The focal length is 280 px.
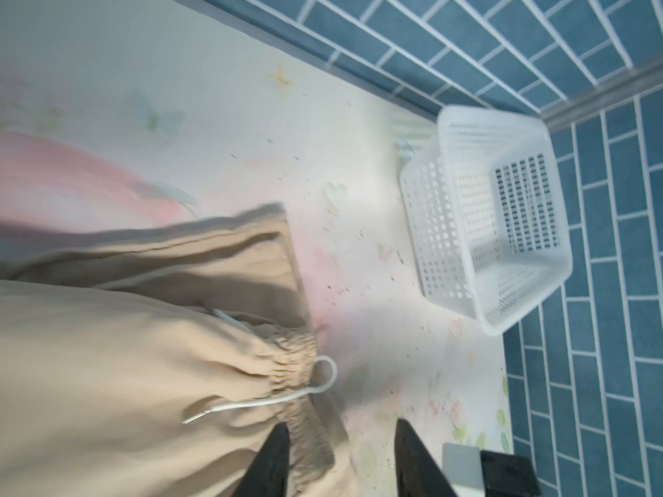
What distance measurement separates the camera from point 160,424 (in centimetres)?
19.5

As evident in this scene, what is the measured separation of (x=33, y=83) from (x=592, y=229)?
74.3cm

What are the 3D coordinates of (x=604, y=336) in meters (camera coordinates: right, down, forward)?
(0.487, 0.146, 0.471)

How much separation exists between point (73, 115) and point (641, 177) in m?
0.731

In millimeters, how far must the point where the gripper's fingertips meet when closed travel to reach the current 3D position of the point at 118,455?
176

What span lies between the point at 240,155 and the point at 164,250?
115 mm

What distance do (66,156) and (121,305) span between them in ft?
0.392

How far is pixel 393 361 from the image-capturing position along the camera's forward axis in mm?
382

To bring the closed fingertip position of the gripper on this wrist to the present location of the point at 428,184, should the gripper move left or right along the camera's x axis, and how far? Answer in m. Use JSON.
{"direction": "right", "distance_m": 0.123}

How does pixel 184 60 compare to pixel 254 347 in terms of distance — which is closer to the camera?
pixel 254 347

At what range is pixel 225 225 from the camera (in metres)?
0.279

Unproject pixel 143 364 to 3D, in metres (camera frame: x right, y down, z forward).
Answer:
(-0.126, 0.073, 0.187)

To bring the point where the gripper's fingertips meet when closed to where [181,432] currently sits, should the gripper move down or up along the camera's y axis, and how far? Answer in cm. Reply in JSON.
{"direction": "down", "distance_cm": 7.0}

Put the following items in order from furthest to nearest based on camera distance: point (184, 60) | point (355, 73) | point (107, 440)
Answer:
point (355, 73)
point (184, 60)
point (107, 440)

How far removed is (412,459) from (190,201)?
10.42 inches

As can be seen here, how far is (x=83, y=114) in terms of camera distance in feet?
0.765

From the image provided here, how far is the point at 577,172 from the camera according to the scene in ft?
1.666

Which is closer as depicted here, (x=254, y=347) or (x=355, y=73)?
(x=254, y=347)

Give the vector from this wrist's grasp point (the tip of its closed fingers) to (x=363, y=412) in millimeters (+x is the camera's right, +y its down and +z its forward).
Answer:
(39, 139, 252)

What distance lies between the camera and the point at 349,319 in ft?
1.143

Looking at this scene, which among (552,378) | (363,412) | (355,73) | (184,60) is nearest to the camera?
(184,60)

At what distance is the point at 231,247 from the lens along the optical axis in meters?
0.279

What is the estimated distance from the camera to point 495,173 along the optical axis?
0.555 metres

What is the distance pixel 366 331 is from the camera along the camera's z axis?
36.2 cm

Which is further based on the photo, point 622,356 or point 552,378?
point 552,378

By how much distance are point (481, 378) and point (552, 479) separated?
0.281 metres

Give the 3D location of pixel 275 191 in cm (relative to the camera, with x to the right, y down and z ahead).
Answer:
(-6.2, -5.7, 31.5)
